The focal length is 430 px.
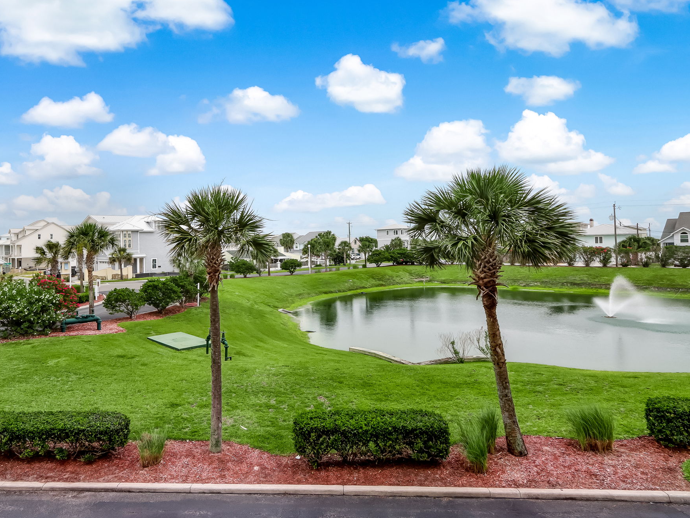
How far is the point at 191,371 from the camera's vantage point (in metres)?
15.0

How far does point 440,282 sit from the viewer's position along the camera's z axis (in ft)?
227

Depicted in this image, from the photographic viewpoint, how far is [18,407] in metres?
10.9

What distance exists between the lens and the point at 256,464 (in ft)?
28.0

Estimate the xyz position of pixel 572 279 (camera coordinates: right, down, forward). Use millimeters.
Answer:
(31758, 2898, 61801)

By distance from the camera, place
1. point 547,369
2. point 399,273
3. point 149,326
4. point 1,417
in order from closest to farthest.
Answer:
point 1,417 → point 547,369 → point 149,326 → point 399,273

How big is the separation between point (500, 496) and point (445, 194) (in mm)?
6007

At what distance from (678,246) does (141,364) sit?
8879 centimetres

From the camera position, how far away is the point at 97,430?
8097 millimetres

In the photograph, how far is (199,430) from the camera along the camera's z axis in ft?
33.6

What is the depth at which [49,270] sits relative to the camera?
200 ft

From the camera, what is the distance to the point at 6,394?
1193 centimetres

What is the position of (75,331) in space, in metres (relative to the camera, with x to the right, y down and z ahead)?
(-12.63, 3.40, 19.83)

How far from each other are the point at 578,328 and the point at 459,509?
28934 millimetres

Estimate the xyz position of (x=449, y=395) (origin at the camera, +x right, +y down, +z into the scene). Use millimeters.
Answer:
(3221, 4223, 13573)

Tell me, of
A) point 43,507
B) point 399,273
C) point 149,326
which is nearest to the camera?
point 43,507

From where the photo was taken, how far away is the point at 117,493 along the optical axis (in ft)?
24.2

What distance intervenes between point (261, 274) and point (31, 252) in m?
44.0

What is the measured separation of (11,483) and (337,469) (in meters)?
5.79

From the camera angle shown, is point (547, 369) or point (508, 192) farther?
point (547, 369)

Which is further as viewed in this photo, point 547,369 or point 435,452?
point 547,369

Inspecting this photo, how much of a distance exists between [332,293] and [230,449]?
48.5 m
